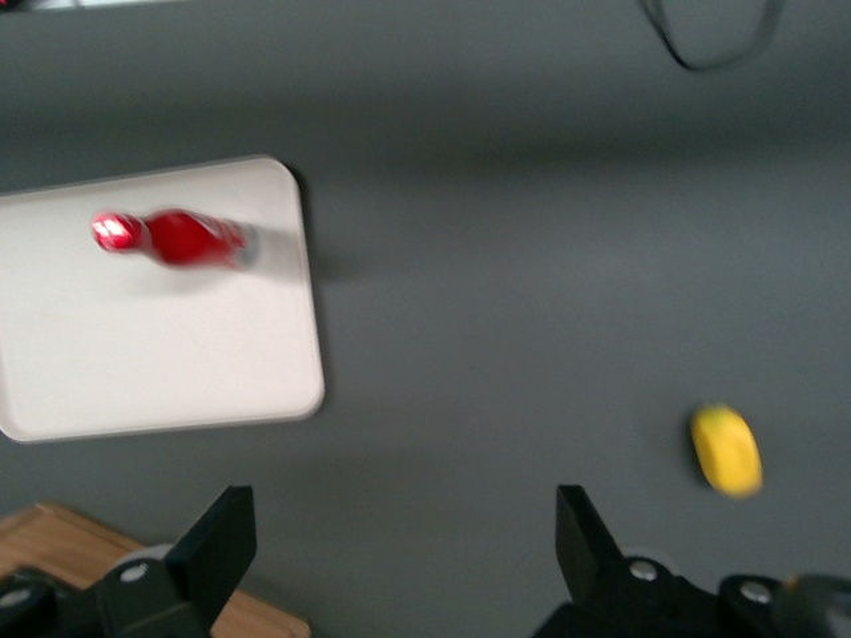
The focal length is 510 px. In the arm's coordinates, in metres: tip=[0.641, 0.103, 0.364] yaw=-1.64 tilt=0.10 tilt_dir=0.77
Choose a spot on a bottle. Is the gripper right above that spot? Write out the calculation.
Bottle: pixel (173, 237)
Where the gripper would land: (450, 349)
Gap right in the image ≈ -0.214 m
Gap up in the image ≈ 0.107 m
Image right, in the arm's axes = (cos(yaw), sin(yaw)) = (cos(-1.64), sin(-1.64)) = (-0.069, -0.998)
Image up, in the arm's axes = (-sin(yaw), cos(yaw)) = (0.998, -0.069)
Move = gap right × image right + gap up × image up = -0.214 × (-0.069, -0.998) + 0.107 × (0.998, -0.069) = (0.122, 0.206) m
New position = tip + move = (0.641, 0.103) + (0.122, 0.206) = (0.763, 0.309) m
Distance to move = √(0.122² + 0.206²) = 0.239 m
Lined up (within 0.02 m)? 0.239 ≥ 0.02, so no
